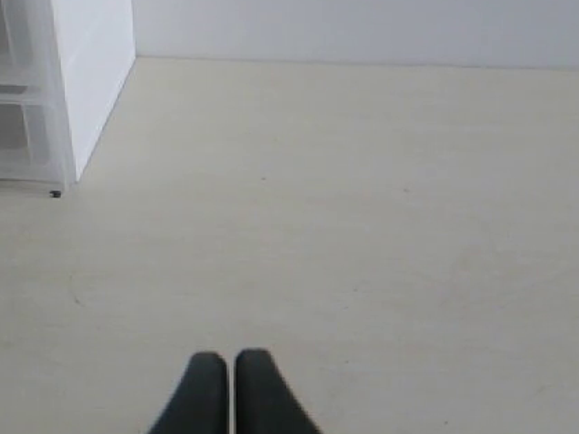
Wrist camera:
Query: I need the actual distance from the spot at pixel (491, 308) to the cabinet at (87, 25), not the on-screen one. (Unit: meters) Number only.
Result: 0.336
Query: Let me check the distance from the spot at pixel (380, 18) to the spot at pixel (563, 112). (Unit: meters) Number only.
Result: 0.182
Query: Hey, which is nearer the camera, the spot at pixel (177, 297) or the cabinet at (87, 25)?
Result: spot at pixel (177, 297)
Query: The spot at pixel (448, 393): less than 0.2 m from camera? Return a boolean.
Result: False
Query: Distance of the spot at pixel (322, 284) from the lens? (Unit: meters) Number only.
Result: 0.410
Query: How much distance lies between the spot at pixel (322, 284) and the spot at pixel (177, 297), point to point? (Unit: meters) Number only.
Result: 0.087
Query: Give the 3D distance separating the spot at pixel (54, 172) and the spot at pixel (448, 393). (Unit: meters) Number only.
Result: 0.298
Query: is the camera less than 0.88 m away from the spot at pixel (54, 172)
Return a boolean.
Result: True
